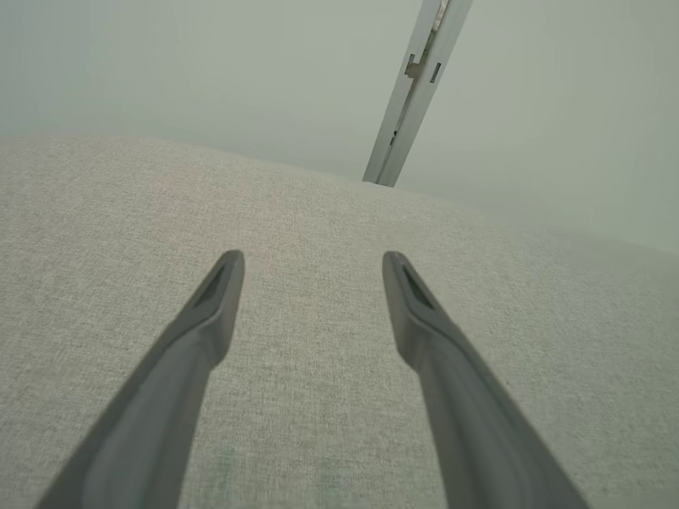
Which one is less deep in the scene, the spot at (213, 38) or the spot at (267, 229)? spot at (267, 229)
